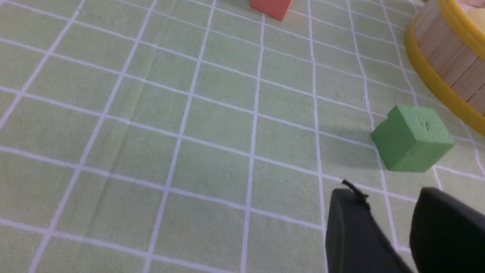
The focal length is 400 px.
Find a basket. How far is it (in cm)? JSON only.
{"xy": [463, 66], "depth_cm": 35.2}
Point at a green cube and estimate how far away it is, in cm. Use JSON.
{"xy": [413, 140], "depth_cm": 26.9}
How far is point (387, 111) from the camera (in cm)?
33.5
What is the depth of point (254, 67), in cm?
32.1
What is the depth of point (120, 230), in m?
0.200
